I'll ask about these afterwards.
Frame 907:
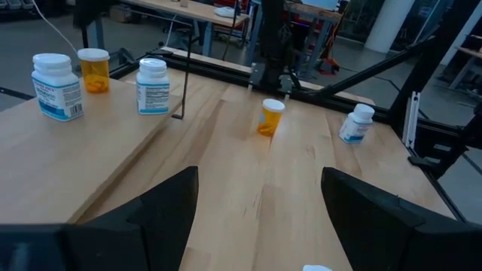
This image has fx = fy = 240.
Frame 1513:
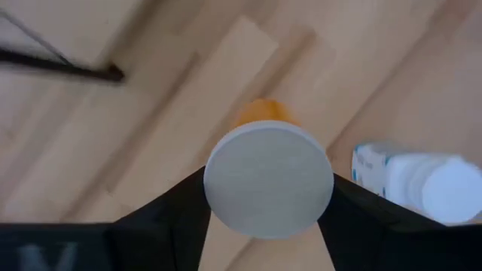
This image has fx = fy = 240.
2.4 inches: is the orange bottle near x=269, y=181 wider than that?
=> nope
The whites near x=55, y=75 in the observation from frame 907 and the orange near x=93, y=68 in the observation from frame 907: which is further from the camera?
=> the orange
